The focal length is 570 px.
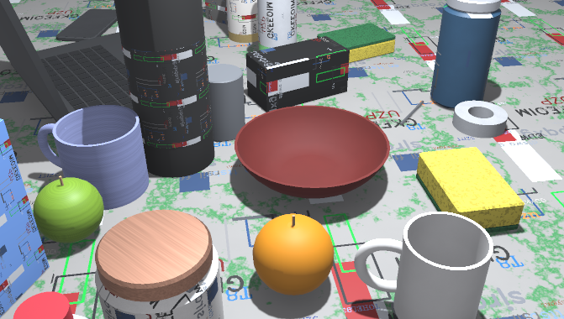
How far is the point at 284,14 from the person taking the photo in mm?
838

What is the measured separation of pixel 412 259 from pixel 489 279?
124mm

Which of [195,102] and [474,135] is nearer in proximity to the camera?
[195,102]

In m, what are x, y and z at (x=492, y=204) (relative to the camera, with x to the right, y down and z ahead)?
(0.205, 0.044, 0.552)

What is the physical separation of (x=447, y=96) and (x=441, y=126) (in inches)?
2.03

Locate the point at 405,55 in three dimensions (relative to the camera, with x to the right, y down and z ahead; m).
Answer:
(0.204, -0.172, 0.936)

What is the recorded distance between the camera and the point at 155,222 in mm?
384

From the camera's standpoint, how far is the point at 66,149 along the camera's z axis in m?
0.565

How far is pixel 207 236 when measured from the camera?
37.3 centimetres

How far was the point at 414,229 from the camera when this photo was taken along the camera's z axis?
1.544 ft

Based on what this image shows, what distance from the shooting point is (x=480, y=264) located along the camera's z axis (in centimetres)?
42.1

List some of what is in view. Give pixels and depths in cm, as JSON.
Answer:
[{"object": "phone", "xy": [88, 25], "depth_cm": 104.1}, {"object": "bowl", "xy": [312, 150], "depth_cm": 68.8}, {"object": "mug", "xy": [429, 285], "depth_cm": 43.2}, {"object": "box", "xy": [297, 73], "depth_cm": 76.7}]

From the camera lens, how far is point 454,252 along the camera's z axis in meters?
0.487

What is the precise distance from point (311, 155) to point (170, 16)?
237 millimetres

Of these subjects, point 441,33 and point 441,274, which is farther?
point 441,33

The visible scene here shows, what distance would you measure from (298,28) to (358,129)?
0.427 metres

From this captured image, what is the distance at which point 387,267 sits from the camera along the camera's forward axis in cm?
52.9
